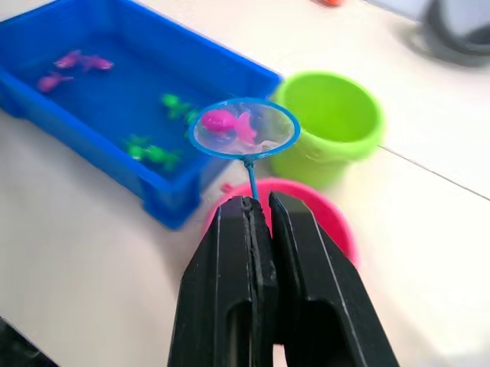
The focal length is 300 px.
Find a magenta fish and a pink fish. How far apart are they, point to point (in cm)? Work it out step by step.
Magenta fish: pixel (96, 61), depth ≈ 39.3 cm
Pink fish: pixel (66, 61), depth ≈ 38.1 cm
Difference in the image plane ≈ 3.2 cm
Depth difference = 39.3 - 38.1 = 1.2 cm
Straight-line distance = sqrt(difference in the image plane^2 + depth difference^2) = sqrt(3.2^2 + 1.2^2) = 3.4 cm
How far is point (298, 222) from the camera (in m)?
0.071
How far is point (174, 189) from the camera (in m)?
0.245
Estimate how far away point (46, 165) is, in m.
0.318
